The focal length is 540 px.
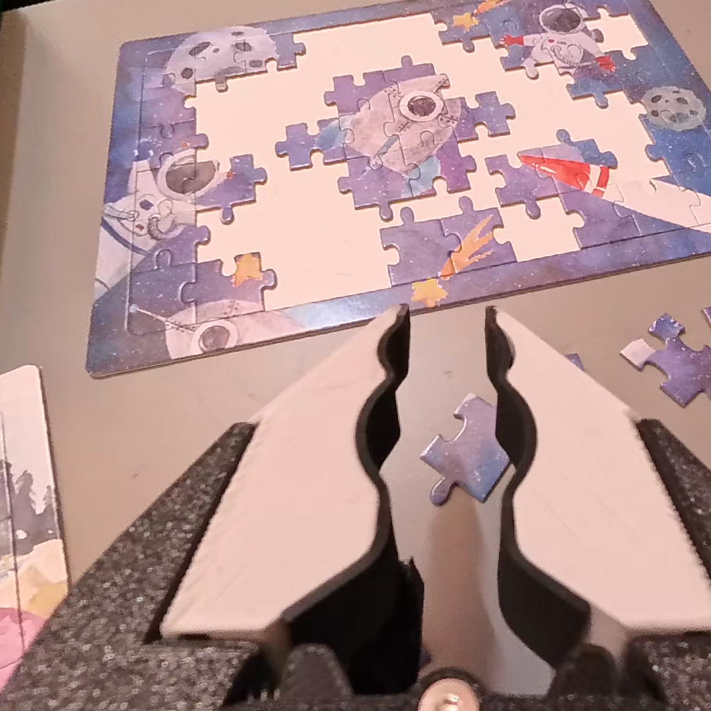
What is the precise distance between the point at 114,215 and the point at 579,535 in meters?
0.260

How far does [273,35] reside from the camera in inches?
12.73

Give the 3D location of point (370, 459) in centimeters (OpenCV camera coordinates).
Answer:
(0.4, 1.8, 9.1)

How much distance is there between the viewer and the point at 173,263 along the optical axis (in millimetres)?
253

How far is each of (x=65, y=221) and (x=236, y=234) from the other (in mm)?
80

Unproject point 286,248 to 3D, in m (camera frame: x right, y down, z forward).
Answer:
(-0.027, -0.047, 0.248)

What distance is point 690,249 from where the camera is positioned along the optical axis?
20.7 cm

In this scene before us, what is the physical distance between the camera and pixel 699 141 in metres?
0.232

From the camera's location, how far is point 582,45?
27.8cm

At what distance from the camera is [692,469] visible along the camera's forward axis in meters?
0.075

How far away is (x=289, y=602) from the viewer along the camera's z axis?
0.067 m

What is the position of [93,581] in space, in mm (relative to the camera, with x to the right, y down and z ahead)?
(-31, 29, 75)

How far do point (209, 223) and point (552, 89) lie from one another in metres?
0.184

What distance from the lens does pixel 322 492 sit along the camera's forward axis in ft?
0.268

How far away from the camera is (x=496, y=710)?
4.9 cm
